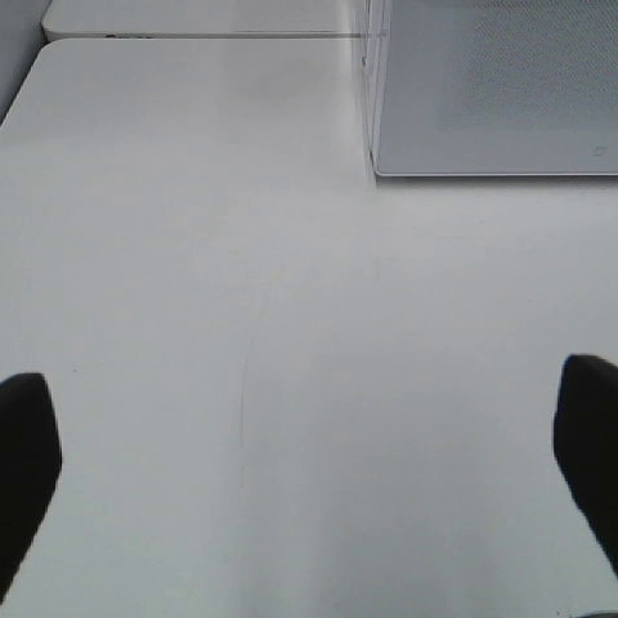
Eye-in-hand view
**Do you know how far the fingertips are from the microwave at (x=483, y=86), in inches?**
It's 15.7 in.

